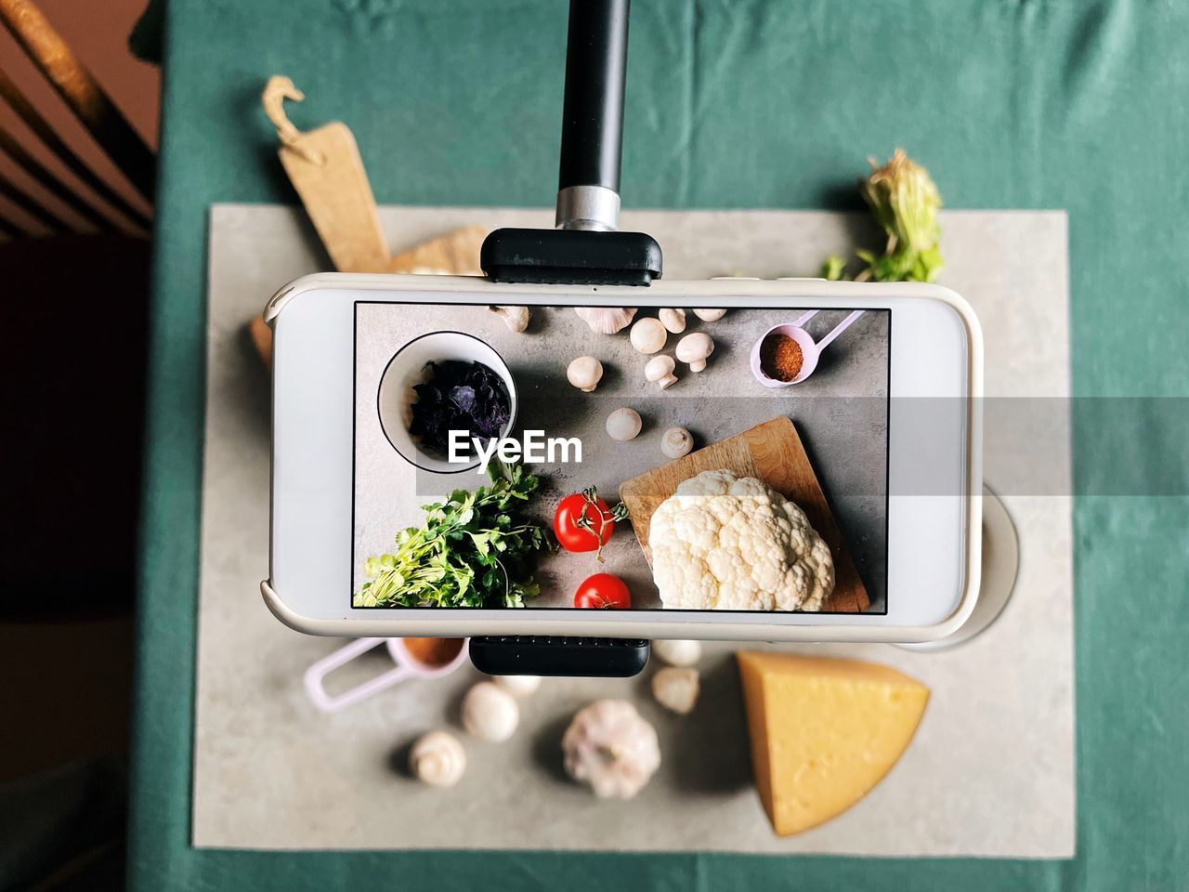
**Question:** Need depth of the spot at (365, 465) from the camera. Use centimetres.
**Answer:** about 19.1 centimetres

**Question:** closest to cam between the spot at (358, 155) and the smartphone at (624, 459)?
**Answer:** the smartphone at (624, 459)

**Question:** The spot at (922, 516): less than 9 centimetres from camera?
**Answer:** no

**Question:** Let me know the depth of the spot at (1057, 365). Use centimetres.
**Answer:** about 27.2 centimetres

